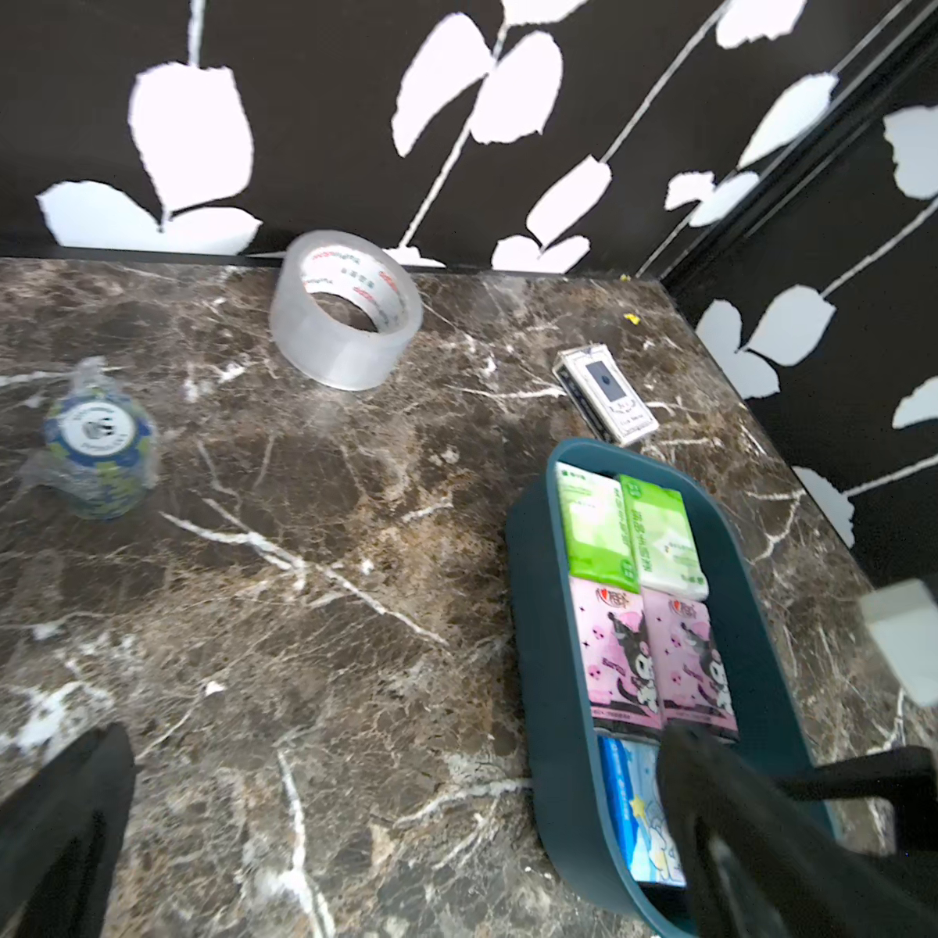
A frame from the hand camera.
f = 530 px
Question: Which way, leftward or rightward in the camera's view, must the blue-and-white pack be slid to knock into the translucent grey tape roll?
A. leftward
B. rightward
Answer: A

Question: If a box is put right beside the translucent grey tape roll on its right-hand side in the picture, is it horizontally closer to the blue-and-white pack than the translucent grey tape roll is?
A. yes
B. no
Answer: A

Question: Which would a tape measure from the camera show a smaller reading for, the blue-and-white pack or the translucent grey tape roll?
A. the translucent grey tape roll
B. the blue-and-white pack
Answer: B

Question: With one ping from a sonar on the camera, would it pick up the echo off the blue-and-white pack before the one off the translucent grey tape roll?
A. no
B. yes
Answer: B

